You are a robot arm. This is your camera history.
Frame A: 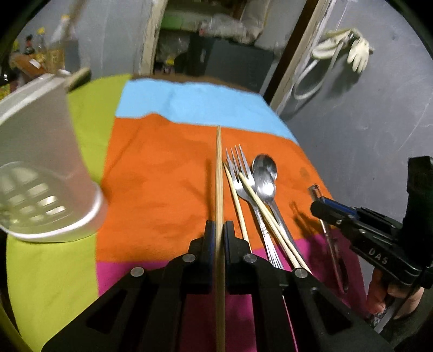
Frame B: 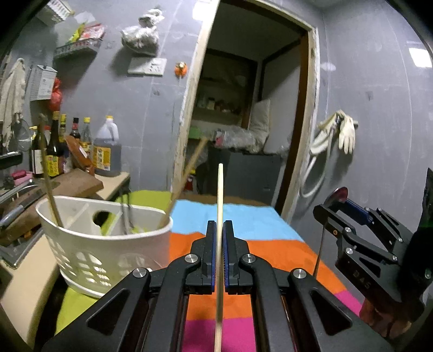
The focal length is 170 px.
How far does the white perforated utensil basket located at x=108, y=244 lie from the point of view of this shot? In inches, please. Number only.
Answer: 4.8
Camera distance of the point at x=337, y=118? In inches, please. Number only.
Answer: 27.2
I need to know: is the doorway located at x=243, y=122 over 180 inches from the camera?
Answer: no
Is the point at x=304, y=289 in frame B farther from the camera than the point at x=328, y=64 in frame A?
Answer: no
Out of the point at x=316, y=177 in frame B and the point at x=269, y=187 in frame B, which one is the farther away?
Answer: point at x=269, y=187 in frame B
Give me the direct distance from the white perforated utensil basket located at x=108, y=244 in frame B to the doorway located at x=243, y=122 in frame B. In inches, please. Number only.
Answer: 81.9
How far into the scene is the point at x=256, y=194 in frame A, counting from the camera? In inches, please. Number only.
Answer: 7.2
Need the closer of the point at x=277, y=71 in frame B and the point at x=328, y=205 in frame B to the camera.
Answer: point at x=328, y=205 in frame B
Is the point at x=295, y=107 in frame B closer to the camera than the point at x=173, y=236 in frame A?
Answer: no
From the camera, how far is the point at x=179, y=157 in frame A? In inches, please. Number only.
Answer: 7.7
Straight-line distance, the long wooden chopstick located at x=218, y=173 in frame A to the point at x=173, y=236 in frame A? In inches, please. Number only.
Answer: 2.8
